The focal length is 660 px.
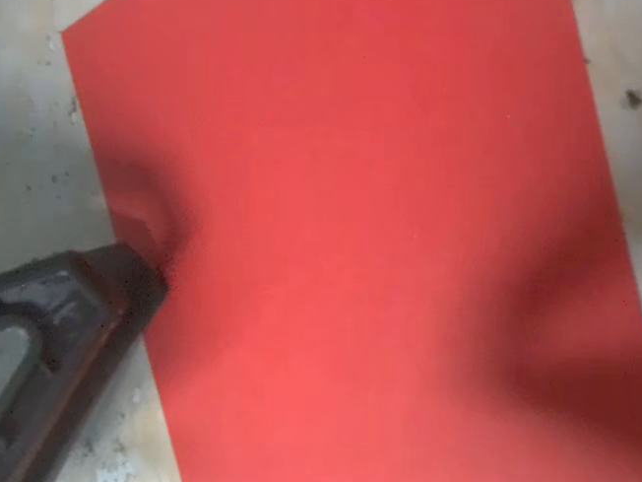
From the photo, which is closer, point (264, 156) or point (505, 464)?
point (505, 464)

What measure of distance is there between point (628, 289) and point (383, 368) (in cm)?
5.5

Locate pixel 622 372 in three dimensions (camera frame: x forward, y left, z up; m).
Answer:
(0.094, -0.046, -0.019)

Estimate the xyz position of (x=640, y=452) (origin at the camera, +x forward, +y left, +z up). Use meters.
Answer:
(0.095, -0.049, -0.031)

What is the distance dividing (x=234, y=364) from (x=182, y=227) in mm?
33

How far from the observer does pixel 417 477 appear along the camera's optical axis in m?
0.133

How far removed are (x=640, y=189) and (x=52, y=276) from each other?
109mm

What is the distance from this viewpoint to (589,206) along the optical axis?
0.093 m

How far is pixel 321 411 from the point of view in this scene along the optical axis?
0.150 metres

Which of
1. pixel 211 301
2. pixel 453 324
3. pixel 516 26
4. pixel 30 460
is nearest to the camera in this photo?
pixel 516 26

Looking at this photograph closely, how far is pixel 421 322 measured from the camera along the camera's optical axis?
0.404 feet

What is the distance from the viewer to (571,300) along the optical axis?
0.099m

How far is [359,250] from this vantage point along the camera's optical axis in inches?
5.18

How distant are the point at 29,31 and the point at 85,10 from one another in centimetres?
3.1

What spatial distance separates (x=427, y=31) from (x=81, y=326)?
0.278 ft

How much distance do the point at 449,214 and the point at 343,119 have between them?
2.8 centimetres

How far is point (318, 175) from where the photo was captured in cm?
13.5

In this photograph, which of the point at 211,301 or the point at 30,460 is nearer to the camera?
the point at 30,460

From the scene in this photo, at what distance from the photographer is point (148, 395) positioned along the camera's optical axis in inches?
8.03

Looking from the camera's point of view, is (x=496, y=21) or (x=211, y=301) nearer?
(x=496, y=21)

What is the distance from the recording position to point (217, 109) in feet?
0.509

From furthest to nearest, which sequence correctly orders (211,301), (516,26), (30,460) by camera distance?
(211,301) → (30,460) → (516,26)

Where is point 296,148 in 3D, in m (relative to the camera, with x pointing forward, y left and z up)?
(0.139, 0.003, 0.017)
